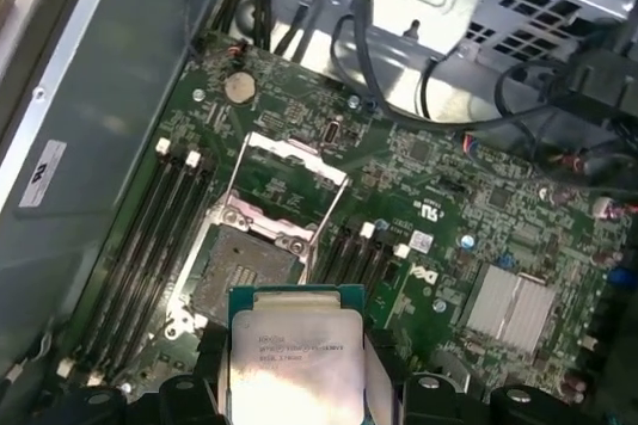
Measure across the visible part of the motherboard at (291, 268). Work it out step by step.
Actual span: about 30.8 cm
Edges: (126, 198), (582, 392)
Span in the image = sqrt((582 - 126)^2 + (392 - 198)^2) = 496 px
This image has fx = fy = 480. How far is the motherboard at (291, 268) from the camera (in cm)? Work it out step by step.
Distance = focal length * actual span / span in the image = 480 * 30.8 / 496 = 29.8 cm
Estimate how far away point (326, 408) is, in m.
0.15
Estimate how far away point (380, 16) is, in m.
0.23
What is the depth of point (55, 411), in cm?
10.0
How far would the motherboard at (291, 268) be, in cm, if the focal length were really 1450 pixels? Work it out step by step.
Distance = focal length * actual span / span in the image = 1450 * 30.8 / 496 = 90.0 cm
